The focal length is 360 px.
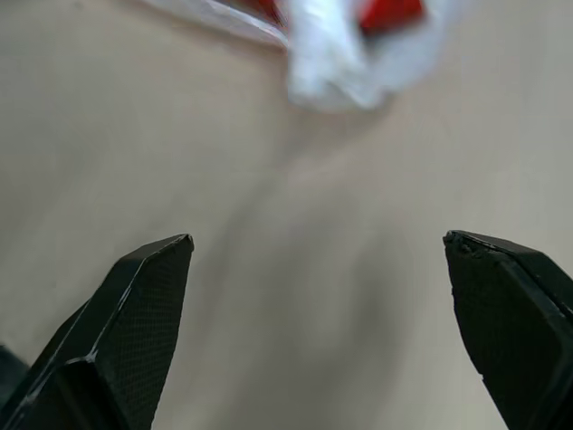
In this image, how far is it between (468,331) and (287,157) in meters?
0.125

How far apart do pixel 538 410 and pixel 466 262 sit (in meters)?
0.034

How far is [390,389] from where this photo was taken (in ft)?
0.368

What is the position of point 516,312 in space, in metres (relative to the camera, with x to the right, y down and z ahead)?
(0.043, 0.018, 0.067)

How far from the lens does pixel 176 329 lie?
8.7 cm

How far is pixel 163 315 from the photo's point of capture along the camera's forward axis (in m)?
0.078

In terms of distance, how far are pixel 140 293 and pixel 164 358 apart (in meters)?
0.019

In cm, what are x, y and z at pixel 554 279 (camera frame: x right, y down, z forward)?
(5.0, 1.2, 6.6)

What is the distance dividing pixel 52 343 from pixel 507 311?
8.3 cm

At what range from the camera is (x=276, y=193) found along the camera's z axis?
174 millimetres

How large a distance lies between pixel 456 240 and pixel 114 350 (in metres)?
0.083

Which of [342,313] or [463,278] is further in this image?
[342,313]

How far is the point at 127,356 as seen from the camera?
0.063m

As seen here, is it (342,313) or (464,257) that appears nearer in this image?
(464,257)

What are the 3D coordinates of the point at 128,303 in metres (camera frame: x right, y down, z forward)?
(-0.029, 0.016, 0.065)

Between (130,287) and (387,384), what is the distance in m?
0.088

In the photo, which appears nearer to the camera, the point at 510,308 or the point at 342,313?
the point at 510,308

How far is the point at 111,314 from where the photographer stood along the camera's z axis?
6.1 centimetres

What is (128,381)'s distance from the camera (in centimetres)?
6.3

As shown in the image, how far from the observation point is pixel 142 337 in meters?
0.069

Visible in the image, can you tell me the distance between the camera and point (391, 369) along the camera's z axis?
0.118 m
